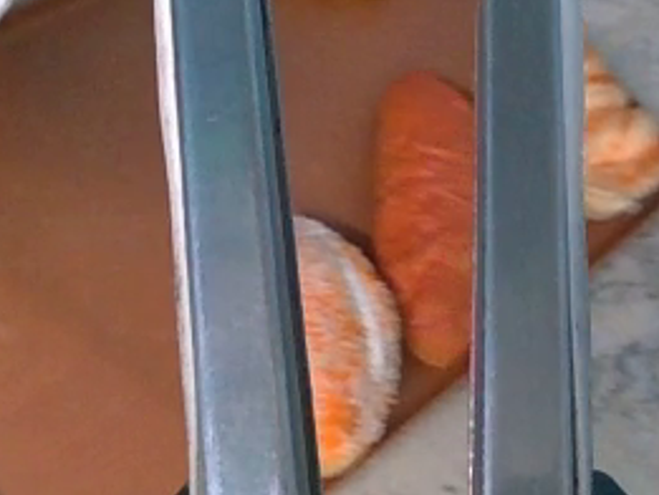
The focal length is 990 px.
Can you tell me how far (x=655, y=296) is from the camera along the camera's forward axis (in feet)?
1.66

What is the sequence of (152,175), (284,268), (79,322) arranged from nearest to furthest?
1. (284,268)
2. (79,322)
3. (152,175)

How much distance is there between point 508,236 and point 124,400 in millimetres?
363

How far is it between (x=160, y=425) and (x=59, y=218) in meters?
0.10

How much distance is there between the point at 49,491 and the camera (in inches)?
16.00

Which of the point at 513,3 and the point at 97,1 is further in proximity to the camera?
the point at 97,1

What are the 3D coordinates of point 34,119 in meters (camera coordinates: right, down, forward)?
(-0.137, -0.060, 0.466)

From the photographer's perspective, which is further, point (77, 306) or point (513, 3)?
point (77, 306)

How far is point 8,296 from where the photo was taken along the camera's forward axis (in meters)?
0.43

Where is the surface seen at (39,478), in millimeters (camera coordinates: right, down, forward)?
(-115, 92, 407)

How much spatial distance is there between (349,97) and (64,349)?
0.19 meters

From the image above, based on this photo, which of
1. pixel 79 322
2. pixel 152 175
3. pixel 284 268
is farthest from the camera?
pixel 152 175

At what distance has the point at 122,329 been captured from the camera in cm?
43.7

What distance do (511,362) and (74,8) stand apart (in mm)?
456

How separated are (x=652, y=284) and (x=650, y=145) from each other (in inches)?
2.93

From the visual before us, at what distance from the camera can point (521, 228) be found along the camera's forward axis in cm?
8.3

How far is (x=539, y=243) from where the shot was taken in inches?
3.25

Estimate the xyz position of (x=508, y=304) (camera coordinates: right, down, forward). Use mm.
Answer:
(15, 5, 81)

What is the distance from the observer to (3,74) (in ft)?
1.55

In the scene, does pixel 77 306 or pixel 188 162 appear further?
pixel 77 306

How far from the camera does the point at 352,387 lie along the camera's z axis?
1.321 ft

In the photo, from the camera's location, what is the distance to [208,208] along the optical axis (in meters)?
0.08
